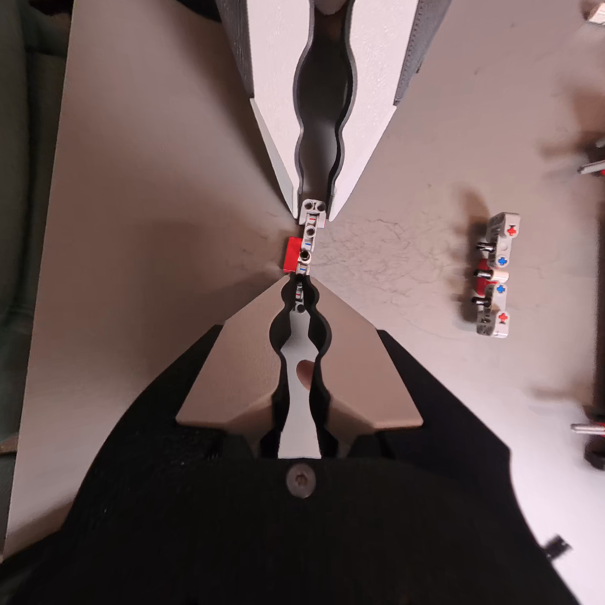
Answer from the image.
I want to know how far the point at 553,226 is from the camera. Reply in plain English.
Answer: By my estimate, the point at 553,226 is 16.0 cm from the camera.
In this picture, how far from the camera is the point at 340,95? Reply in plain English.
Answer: Looking through the camera, the point at 340,95 is about 16.7 cm away.
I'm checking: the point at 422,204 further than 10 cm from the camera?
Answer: Yes
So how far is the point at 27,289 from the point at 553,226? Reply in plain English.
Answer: The point at 27,289 and the point at 553,226 are 35.3 cm apart.
